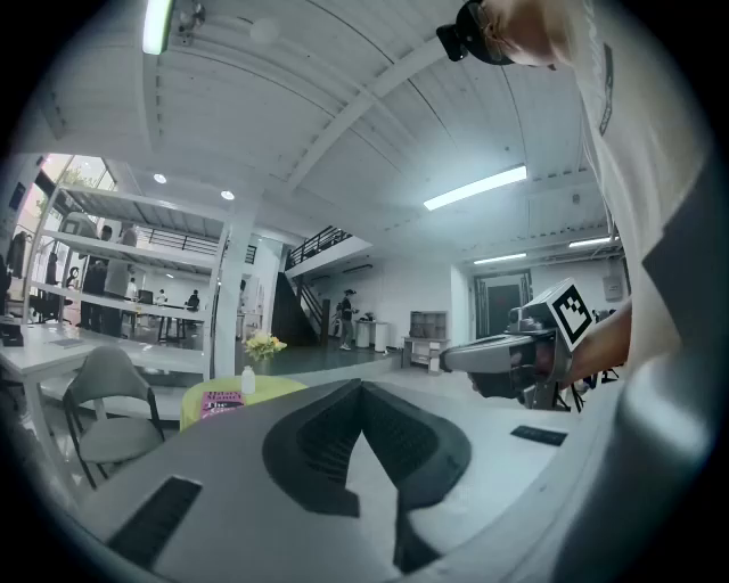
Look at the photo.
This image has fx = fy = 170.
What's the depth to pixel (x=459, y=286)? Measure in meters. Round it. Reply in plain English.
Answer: 4.0 m.
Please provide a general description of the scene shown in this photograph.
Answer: The photograph shows a spacious indoor area with white walls, a high ceiling with bright strip lights, and a staircase in the background. Shelving, a chair and tables stand on the left, and several people are visible farther back. In the foreground are the dark jaws of a gripper, while a person on the right holds a device bearing a black and white square marker.
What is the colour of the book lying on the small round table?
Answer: The book is pink.
